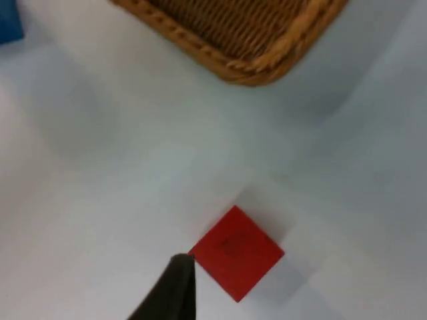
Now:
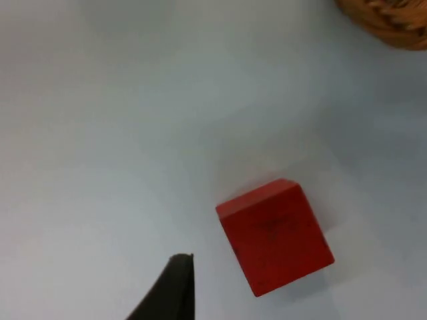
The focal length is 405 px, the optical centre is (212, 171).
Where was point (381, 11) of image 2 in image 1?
[235, 67]
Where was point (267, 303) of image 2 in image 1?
[263, 311]
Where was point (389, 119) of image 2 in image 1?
[296, 132]
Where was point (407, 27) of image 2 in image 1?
[257, 70]
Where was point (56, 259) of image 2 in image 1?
out of view
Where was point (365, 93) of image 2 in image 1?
[270, 121]
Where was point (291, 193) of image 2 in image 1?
[231, 213]
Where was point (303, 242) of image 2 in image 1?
[255, 246]
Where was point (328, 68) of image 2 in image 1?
[235, 115]
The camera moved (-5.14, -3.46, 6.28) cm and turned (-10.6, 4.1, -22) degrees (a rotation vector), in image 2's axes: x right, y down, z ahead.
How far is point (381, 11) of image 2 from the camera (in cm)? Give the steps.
Match in image 1: (235, 67)
Lens distortion: small
With the camera's turn undone = (235, 67) rotated by (10.6, -4.1, 22) degrees = (261, -3)
Parallax in x = 261 - 381 = -120 px
Pixels from centre = 261 - 212 = 49 px
Depth = (focal length · move right - pixels from centre · move ahead) / parallax = (405 · (-5.14) - 49 · 6.28) / (-120) = (-2081.7 - 307.72) / (-120) = -2389.42 / (-120) = 19.9 cm
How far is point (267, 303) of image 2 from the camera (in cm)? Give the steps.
Match in image 1: (263, 311)
Lens distortion: small
With the camera's turn undone = (263, 311) rotated by (10.6, -4.1, 22) degrees = (193, 236)
Parallax in x = 193 - 267 = -74 px
Pixels from centre = 193 - 212 = -19 px
Depth = (focal length · move right - pixels from centre · move ahead) / parallax = (405 · (-5.14) - (-19) · 6.28) / (-74) = (-2081.7 - (-119.32)) / (-74) = -1962.38 / (-74) = 26.5 cm
